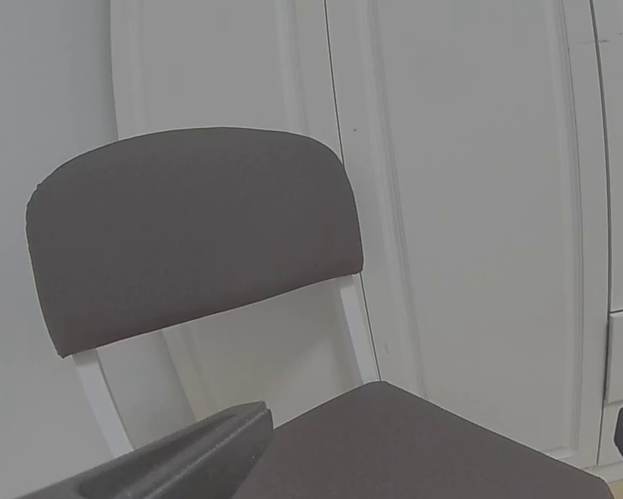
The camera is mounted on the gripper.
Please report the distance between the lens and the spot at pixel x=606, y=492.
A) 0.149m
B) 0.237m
B
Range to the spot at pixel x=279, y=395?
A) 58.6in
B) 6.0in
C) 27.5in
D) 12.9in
C
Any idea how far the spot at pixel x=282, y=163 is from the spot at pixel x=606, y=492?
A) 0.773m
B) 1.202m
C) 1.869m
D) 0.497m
D
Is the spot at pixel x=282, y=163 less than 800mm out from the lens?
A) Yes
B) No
A
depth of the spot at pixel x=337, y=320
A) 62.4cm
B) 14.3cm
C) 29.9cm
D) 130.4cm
A
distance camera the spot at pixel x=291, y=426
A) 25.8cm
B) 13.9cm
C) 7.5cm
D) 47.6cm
D
